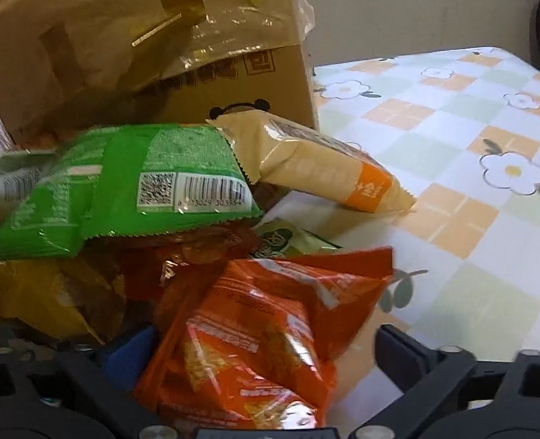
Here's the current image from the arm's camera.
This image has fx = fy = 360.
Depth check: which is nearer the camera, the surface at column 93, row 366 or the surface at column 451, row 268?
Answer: surface at column 93, row 366
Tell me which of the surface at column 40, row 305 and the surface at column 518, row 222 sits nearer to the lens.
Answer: surface at column 40, row 305
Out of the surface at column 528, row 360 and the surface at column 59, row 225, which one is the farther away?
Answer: surface at column 59, row 225
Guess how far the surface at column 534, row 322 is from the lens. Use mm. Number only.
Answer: 152
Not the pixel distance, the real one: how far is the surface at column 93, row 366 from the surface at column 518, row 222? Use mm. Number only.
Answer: 243
